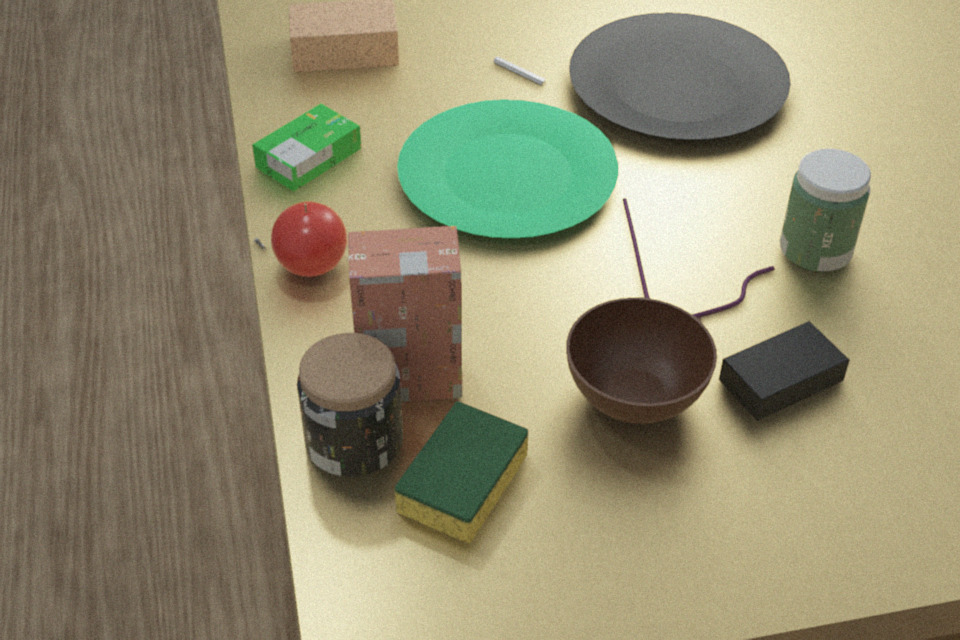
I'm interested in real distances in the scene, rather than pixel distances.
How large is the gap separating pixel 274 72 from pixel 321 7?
0.10m

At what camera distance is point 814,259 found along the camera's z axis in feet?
4.49

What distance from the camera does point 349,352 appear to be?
1.16 meters

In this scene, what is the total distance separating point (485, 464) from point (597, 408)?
0.12m

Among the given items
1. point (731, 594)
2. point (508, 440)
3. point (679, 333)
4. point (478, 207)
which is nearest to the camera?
point (731, 594)

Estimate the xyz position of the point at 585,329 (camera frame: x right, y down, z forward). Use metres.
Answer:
(0.100, 0.009, 1.262)

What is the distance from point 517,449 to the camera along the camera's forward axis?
1.17m

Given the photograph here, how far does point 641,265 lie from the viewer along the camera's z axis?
138.3cm

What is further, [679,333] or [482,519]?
[679,333]

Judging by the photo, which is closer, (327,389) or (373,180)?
(327,389)

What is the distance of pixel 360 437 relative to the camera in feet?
3.77

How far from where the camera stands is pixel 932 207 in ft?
4.79

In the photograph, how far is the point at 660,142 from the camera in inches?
60.64

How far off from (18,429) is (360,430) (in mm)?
1301

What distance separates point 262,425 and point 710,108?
102.8cm

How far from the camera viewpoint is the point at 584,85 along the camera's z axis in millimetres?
1590

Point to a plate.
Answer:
(679, 75)

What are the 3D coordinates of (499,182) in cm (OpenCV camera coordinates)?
(2.2, -15.3, 148.0)
